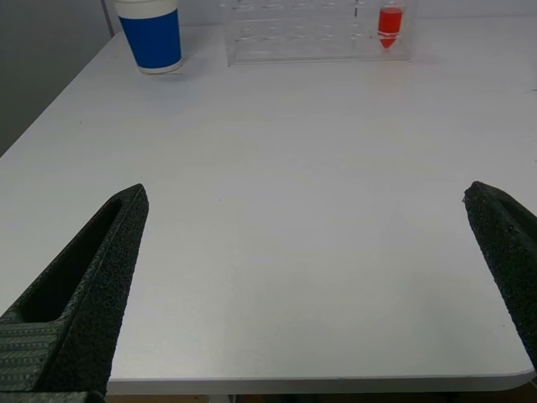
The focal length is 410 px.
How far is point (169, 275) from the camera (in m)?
0.269
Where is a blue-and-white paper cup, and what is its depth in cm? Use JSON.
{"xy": [146, 10], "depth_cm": 46.6}
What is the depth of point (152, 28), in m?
0.480
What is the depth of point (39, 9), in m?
0.731
